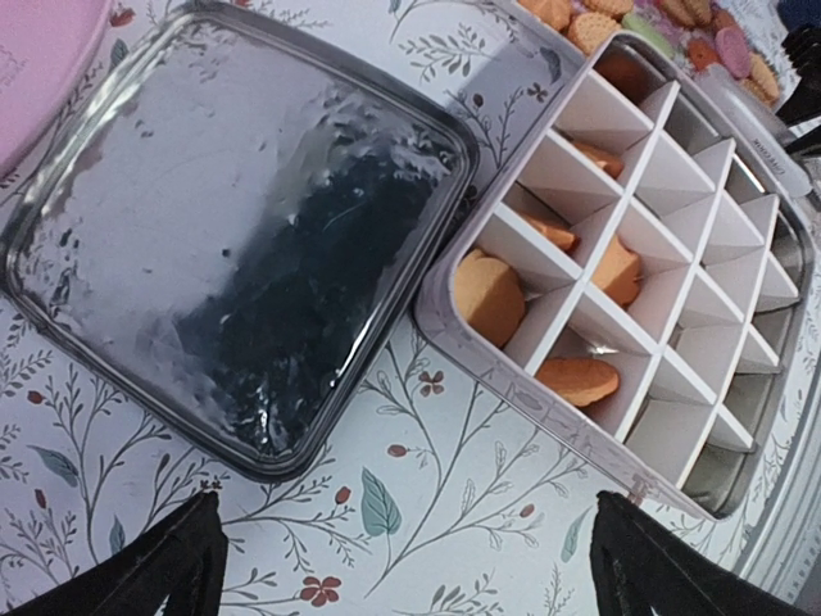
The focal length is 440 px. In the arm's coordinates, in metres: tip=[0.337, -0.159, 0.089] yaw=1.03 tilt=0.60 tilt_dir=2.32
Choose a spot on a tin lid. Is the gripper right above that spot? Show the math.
Tin lid: pixel (223, 238)
Spot straight below the gripper: (370, 450)
Gap right in the image ≈ -0.064 m
Gap up in the image ≈ 0.089 m
Image right, in the arm's axes = (cos(yaw), sin(yaw)) = (cos(1.03), sin(1.03)) = (0.515, 0.857)
Image up, in the arm's axes = (-sin(yaw), cos(yaw)) = (-0.857, 0.515)
Move = gap right * image right + gap up * image up = -0.064 * (0.515, 0.857) + 0.089 * (-0.857, 0.515) = (-0.109, -0.009) m
Target = tip + move = (0.337, -0.159) + (-0.109, -0.009) = (0.228, -0.168) m
Distance to move = sqrt((-0.109)^2 + (-0.009)^2) = 0.109 m
Lined up (within 0.02 m)? 0.109 >= 0.02, so no
